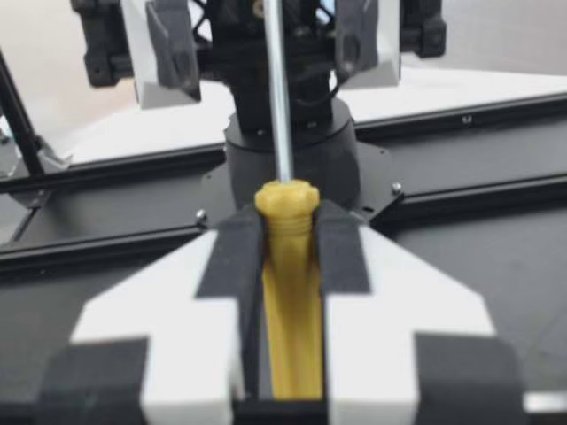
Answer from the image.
Give me the depth of the spot at x=221, y=189. Give it in centimeters. No need to be exact. Say it as you would aloud. -> Fifty-eight centimetres.
Checking: how far is the spot at x=42, y=120 from my camera right now? Give it in centimeters. No need to be exact. Say it as you would aloud. -> Sixty-nine centimetres.
How far back from the lens is the spot at x=539, y=170? Give it in centimeters. No need to be exact. Say it as you would aloud. -> Fifty-eight centimetres.
Give the depth of the spot at x=296, y=232 relative to the camera. Give it in centimeters. No need to be exact. Say it as you would aloud. -> Twelve centimetres.
What's the as-the-crow-flies distance from the spot at x=444, y=64 to the spot at x=221, y=189? Give it in centimeters. No need to be exact. Say it as you would aloud. -> Thirty-nine centimetres.
